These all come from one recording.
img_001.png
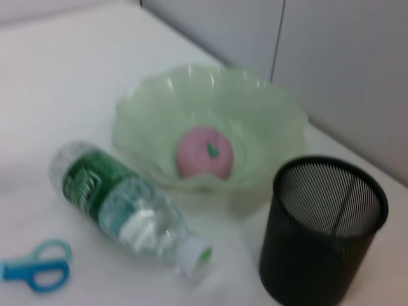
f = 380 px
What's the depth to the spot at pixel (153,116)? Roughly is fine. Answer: 474 millimetres.
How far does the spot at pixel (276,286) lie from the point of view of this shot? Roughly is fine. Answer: 323 millimetres.
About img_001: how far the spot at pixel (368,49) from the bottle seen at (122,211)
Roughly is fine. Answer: 307 millimetres.
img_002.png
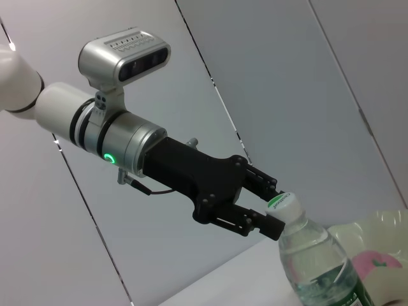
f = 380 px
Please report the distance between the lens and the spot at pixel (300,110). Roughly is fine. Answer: 738 millimetres.
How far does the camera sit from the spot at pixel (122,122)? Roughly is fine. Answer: 383 millimetres.
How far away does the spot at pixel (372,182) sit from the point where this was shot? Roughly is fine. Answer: 659 millimetres.
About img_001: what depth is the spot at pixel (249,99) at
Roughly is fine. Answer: 500 millimetres.
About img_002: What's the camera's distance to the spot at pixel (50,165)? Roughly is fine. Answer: 817 millimetres.
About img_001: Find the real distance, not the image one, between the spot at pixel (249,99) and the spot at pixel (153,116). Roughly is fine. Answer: 126 millimetres.
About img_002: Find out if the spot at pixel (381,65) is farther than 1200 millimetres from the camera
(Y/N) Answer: N.
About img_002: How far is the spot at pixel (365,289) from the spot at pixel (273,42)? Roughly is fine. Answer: 493 millimetres.
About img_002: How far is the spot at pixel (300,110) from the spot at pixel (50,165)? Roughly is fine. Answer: 525 millimetres.
